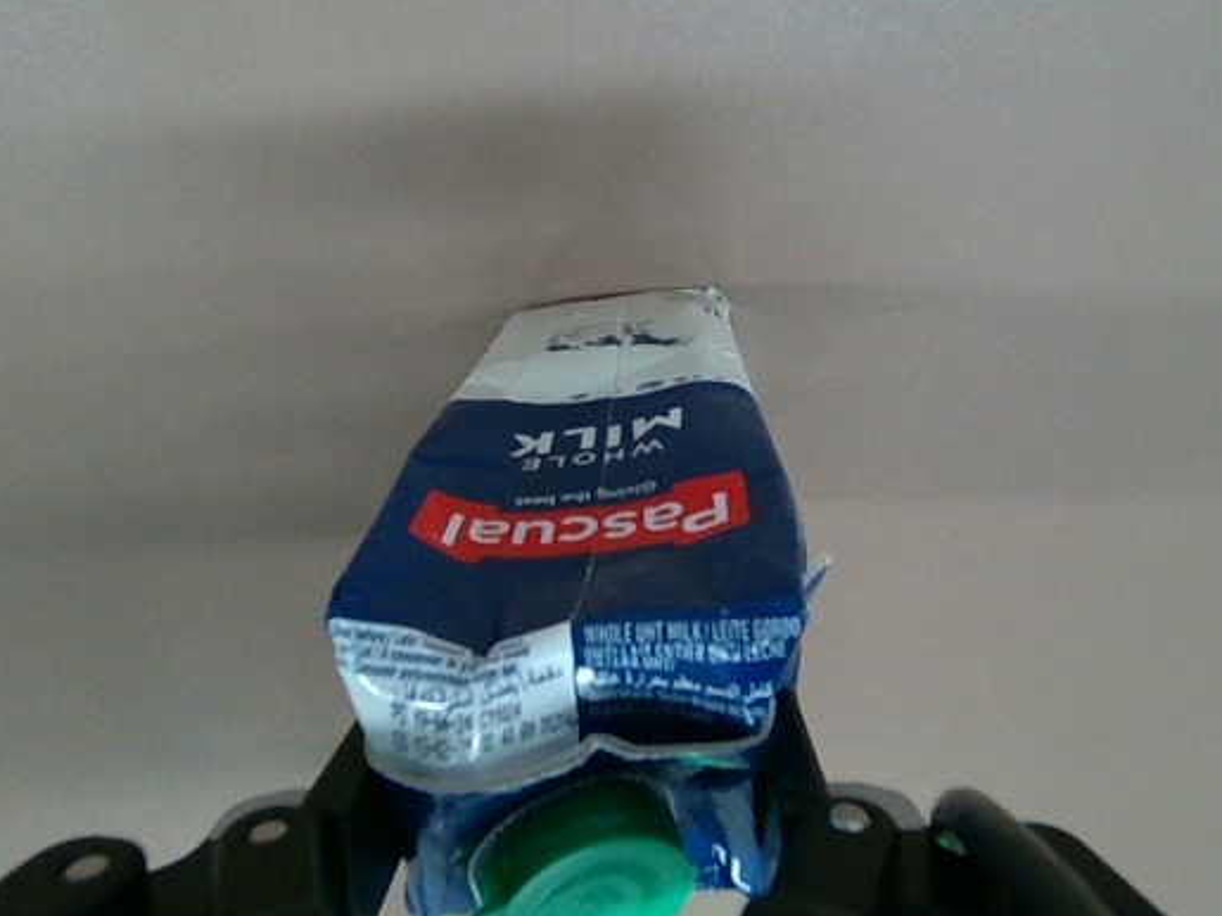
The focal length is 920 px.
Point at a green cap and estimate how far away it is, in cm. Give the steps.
Pixel: (584, 876)
Opposite edges: (473, 869), (694, 869)
Size in the image = 694 - 473 = 221 px
Real size ≈ 3.1 cm
Distance from the camera = focal length × real size / size in the image = 920 × 3.1 / 221 = 12.9 cm
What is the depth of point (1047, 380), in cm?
31.4
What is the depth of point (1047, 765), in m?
0.38
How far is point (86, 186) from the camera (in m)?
0.30
